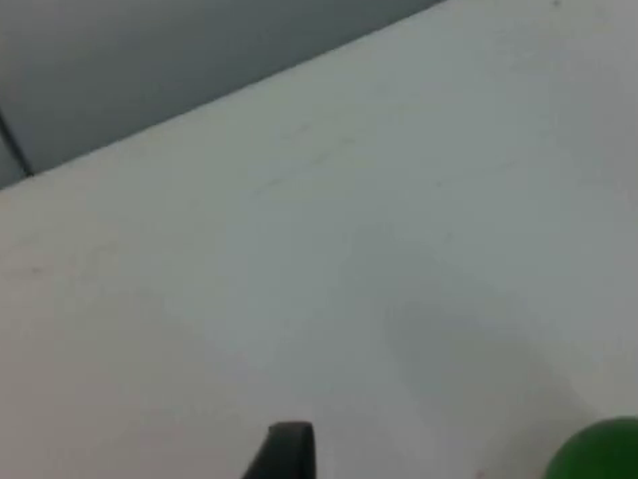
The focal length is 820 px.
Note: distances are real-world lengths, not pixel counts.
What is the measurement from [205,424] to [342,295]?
2.00 inches

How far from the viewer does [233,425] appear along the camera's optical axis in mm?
211

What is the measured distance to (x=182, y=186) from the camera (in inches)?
9.73

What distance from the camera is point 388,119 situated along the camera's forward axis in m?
0.259

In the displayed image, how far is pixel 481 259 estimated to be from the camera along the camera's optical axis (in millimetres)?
234

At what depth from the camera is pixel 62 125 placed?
332 millimetres

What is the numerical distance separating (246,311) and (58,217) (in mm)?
63

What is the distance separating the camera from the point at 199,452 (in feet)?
0.680

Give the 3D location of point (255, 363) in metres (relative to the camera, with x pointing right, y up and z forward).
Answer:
(-0.017, -0.033, 0.219)

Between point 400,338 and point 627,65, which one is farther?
point 627,65

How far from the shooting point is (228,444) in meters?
0.208

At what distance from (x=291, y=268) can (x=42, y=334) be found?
0.069 m

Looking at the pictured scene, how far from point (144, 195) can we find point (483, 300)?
103 mm

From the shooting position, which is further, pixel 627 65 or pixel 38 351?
pixel 627 65

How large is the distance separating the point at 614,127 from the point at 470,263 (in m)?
0.068

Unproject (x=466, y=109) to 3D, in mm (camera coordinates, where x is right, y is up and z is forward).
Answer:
(47, 41, 261)

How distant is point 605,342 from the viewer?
221 millimetres

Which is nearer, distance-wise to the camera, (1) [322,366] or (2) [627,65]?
(1) [322,366]

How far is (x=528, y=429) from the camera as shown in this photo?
8.24 inches

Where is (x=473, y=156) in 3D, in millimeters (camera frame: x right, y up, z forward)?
(47, 25, 252)

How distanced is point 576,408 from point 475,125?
0.093 m
